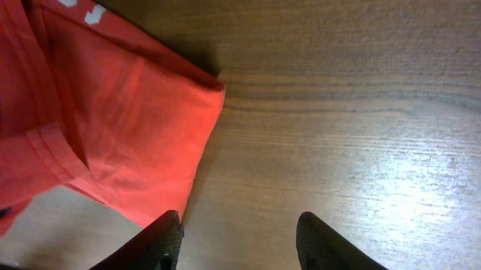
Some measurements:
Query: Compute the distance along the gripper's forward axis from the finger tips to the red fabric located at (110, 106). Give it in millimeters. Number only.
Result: 116
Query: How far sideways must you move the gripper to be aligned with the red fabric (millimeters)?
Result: left 104
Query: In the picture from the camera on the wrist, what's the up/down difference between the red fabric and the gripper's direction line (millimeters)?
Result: up 10
